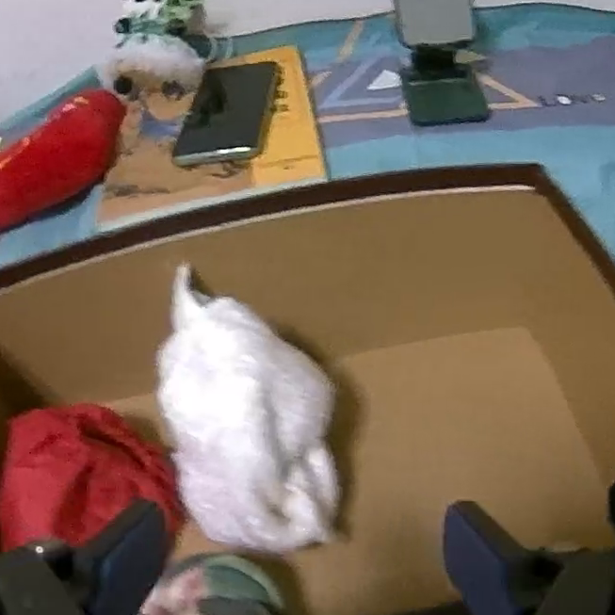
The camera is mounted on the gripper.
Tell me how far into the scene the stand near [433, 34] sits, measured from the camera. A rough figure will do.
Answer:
Close to 539 mm.
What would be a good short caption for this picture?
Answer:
Gripper over an open box
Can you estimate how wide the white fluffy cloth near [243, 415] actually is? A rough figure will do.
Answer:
Best guess: 79 mm.
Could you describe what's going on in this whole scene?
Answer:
A gripper reaches over an open brown box holding a crumpled white bundle, something red and a partly visible greenish item. Behind the box, a patterned blue cloth covers the surface, with a dark phone lying on a yellow-and-tan book or folder, a stand, and a red plush-looking object.
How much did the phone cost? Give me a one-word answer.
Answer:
Unknown
